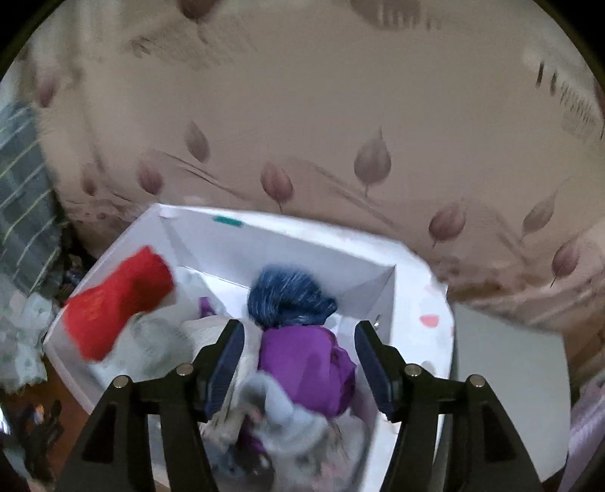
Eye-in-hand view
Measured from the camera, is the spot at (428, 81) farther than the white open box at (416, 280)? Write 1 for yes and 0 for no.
0

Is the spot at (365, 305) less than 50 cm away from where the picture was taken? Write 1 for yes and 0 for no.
1

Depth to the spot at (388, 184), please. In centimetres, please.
Around 30.3 cm.

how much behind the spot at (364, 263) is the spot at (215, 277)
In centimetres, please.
Roughly 10.2 cm farther from the camera.

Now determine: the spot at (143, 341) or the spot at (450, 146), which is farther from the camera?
The spot at (450, 146) is deeper.

